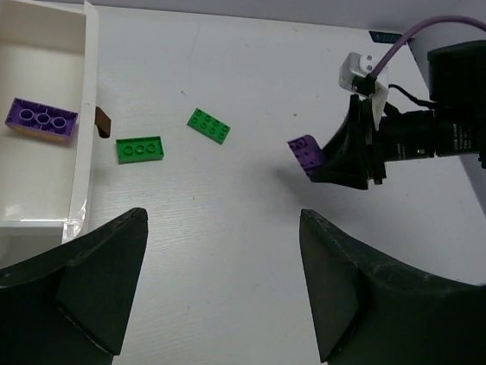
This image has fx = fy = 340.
Is the purple lego @ (31, 118) farther from the right or left edge of the photo? Right
With the camera turning rightward, would whatever is at the centre of the current view leave the shot earlier or later than the purple lego @ (31, 118)? Later
If a fog effect that thickens with distance were added to this image, which of the purple lego @ (31, 118) or the green brick @ (201, 122) would stay more clearly visible? The purple lego
